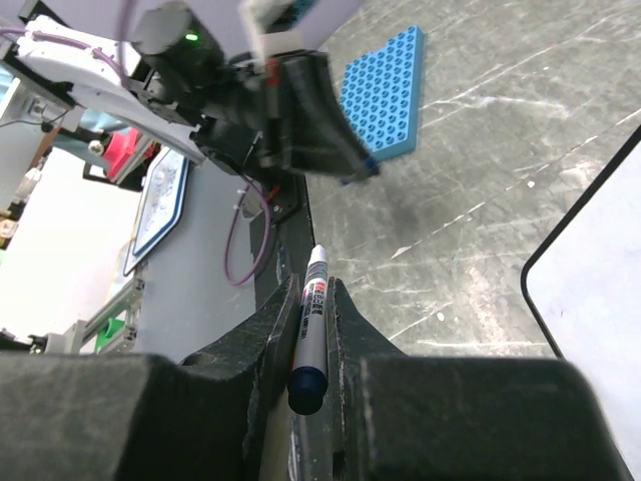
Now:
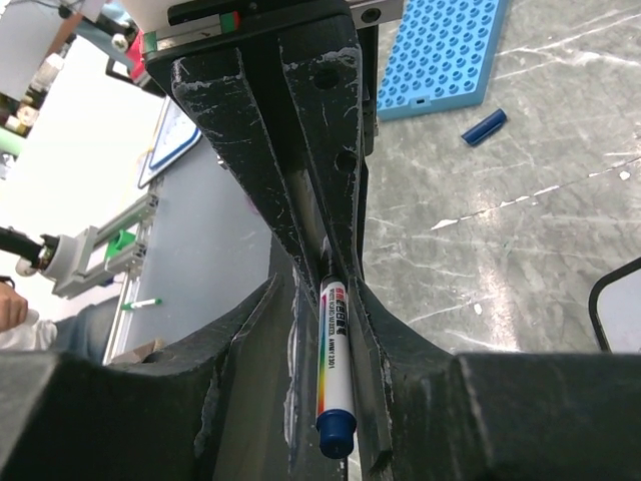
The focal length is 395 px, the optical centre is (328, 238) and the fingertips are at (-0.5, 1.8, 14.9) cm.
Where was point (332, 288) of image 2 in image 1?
[313, 283]
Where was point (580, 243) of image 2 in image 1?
[509, 243]
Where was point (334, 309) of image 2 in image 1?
[311, 297]
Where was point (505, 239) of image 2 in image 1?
[452, 253]
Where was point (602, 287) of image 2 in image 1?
[526, 272]
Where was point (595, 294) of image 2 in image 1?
[523, 279]
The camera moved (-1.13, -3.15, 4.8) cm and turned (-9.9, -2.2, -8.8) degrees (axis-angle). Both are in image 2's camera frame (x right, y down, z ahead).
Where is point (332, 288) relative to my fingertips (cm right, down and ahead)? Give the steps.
Match in image 1: (313, 283)
Lens distortion: small
With the camera's turn undone = (313, 283) rotated by (9.9, 2.2, 8.8) degrees = (327, 213)
Shift in y = 213 − 288 = -75 px
Pixels from centre = 213 − 238 = -25 px
Depth = (focal length × move down − pixels from centre × move ahead) ÷ shift = (395 × (-3.15) − (-25) × 4.8) ÷ (-75) = (-1244.25 − (-120)) ÷ (-75) = -1124.25 ÷ (-75) = 15.0 cm
Right of the camera = (x − centre x) × depth ÷ focal length = (332 − 328) × 15.0 ÷ 395 = 0.2 cm
Down from the camera = (y − centre y) × depth ÷ focal length = (288 − 238) × 15.0 ÷ 395 = 1.9 cm
From the fingertips = (right, down, depth) − fingertips = (0.2, 1.9, 15.0) − (-0.5, 1.8, 14.9) = (0.7, 0.1, 0.1) cm
Between the fingers? yes
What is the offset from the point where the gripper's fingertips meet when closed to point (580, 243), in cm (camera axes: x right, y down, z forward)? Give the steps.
Match in image 1: (509, 243)
Lens distortion: small
With the camera's turn undone = (509, 243) rotated by (9.9, 2.2, 8.8) degrees = (531, 204)
Shift in x = 531 − 580 = -49 px
Pixels from centre = 531 − 328 = 203 px
Depth = (focal length × move right − pixels from centre × move ahead) ÷ shift = (395 × (-1.13) − 203 × 4.8) ÷ (-49) = (-446.35 − 974.4) ÷ (-49) = -1420.75 ÷ (-49) = 29.0 cm
Right of the camera ≈ 18.7 cm
Down from the camera ≈ 0.3 cm
From the fingertips = (right, down, depth) − fingertips = (18.7, 0.3, 29.0) − (-0.5, 1.8, 14.9) = (19.2, -1.5, 14.1) cm
Between the fingers? no
